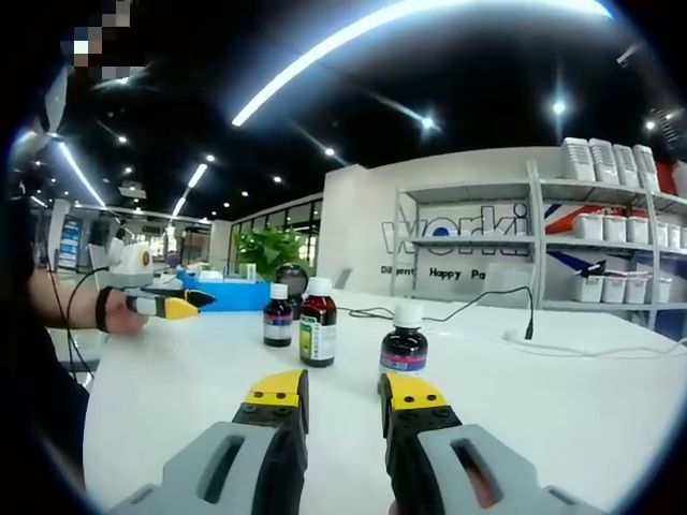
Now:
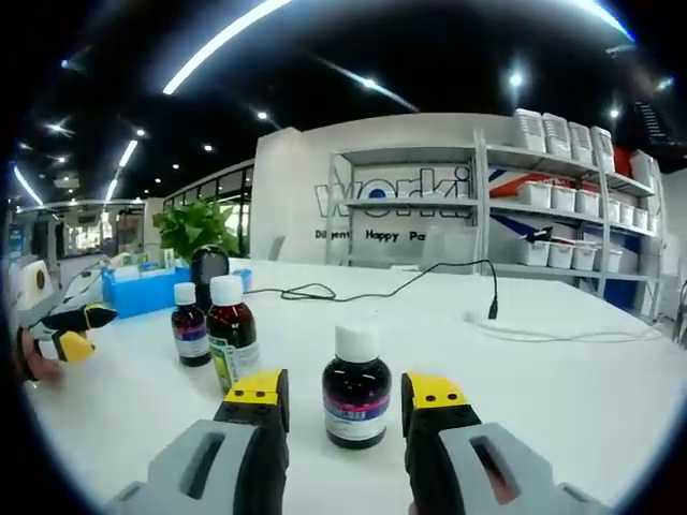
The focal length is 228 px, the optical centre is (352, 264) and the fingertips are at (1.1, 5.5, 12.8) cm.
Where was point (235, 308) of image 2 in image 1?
[324, 299]
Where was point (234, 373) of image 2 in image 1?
[315, 344]
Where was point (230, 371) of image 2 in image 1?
[313, 343]
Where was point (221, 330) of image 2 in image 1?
[312, 313]
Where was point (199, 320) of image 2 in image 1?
[287, 311]
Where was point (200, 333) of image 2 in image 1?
[287, 321]
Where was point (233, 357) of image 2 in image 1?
[318, 332]
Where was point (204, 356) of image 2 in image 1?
[286, 340]
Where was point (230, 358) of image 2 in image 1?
[315, 333]
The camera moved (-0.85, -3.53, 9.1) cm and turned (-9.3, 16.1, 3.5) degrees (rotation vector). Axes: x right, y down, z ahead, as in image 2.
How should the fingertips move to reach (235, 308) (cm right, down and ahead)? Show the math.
In image 1: (324, 299)
Lens distortion: too large to triangulate
Estimated depth ≈ 17.6 cm
Right of the camera ≈ -10.1 cm
Down from the camera ≈ 3.8 cm
From the fingertips = (right, down, depth) - fingertips = (-10.1, 3.8, 17.6) - (1.1, 5.5, 12.8) = (-11.2, -1.7, 4.8) cm
Between the fingers? no
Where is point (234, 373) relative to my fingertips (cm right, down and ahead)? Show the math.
In image 1: (315, 344)
Lens distortion: too large to triangulate
Estimated depth ≈ 16.7 cm
Right of the camera ≈ -10.6 cm
Down from the camera ≈ 9.8 cm
From the fingertips = (right, down, depth) - fingertips = (-10.6, 9.8, 16.7) - (1.1, 5.5, 12.8) = (-11.7, 4.3, 3.9) cm
Between the fingers? no
